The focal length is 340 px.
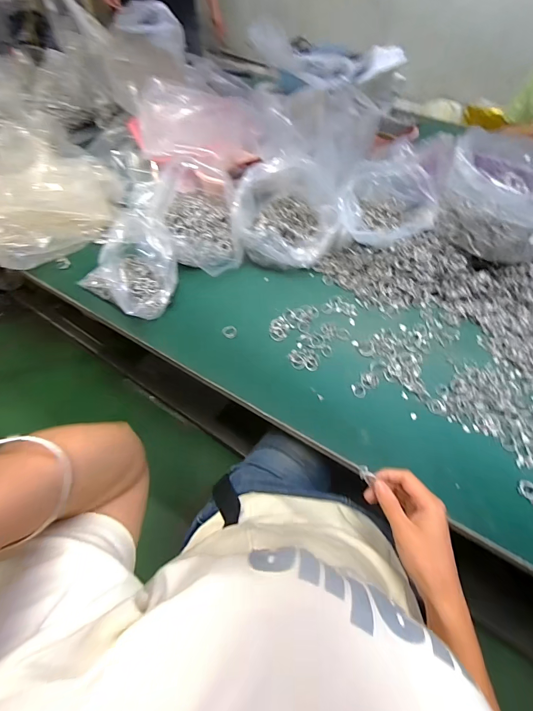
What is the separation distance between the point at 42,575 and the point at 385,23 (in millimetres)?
2576

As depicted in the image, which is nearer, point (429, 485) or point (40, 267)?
point (429, 485)

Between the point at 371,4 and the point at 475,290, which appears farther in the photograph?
the point at 371,4

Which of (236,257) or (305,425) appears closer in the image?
(305,425)

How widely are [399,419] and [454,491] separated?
10.7cm

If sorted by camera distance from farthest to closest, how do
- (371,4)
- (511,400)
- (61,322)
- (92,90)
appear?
(371,4), (61,322), (92,90), (511,400)

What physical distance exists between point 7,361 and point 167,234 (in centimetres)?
112.7

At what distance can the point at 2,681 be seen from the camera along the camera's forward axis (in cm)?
16.0

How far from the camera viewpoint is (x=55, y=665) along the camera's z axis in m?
0.174

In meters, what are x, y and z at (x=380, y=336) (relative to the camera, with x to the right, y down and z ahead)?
(0.196, -0.036, 0.586)

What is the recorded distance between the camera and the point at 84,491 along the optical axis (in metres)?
0.246

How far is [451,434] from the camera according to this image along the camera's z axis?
496 mm

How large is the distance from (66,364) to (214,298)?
3.315 ft

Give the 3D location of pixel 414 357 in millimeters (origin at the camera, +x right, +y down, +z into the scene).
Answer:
(242, 0, 559)

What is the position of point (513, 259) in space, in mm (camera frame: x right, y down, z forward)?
(418, -165, 563)

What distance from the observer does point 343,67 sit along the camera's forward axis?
0.881 meters

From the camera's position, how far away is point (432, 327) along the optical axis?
23.89 inches

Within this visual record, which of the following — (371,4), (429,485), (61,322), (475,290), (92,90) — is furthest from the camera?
(371,4)

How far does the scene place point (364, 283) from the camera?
65.3cm

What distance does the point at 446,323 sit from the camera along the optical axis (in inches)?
24.03

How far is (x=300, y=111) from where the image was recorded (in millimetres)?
881

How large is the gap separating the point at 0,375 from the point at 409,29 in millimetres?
2527

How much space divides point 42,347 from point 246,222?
1.163m
